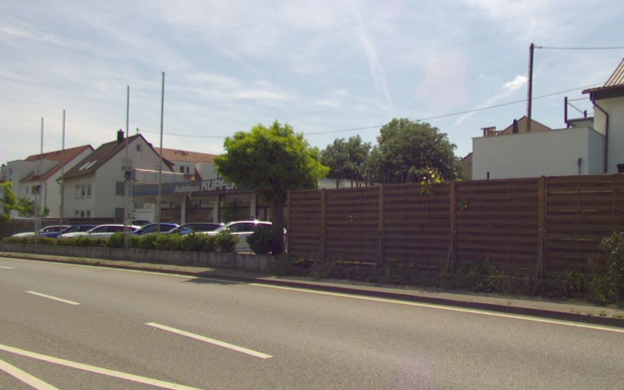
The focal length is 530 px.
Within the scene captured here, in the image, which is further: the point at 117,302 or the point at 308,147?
the point at 308,147

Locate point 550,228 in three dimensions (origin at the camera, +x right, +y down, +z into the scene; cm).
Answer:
(429, 58, 911)

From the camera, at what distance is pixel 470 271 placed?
1019 cm

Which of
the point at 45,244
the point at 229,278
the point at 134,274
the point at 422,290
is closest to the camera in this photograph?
the point at 422,290

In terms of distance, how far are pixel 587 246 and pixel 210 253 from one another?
1201 centimetres

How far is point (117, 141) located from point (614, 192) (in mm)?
62665

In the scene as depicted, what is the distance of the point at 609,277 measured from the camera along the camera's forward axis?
829cm

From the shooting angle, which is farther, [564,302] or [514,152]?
[514,152]

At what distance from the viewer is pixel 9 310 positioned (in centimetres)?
998

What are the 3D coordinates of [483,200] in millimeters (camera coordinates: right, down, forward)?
(3363, 91, 10105)

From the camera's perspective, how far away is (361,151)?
61.0 metres

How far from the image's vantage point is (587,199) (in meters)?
8.68

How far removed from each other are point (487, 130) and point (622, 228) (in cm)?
1508

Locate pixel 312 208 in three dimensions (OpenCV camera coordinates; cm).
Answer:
(5, 34, 1360)

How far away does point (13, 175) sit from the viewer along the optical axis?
83469 mm

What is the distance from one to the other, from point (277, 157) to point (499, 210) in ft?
24.0

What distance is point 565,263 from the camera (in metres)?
8.91

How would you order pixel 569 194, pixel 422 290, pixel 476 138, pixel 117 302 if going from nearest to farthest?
1. pixel 569 194
2. pixel 422 290
3. pixel 117 302
4. pixel 476 138

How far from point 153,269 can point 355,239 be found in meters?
7.68

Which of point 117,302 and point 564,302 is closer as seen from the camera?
point 564,302

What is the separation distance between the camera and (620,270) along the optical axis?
797 centimetres

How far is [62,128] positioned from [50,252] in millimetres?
6226

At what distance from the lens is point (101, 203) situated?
196 ft
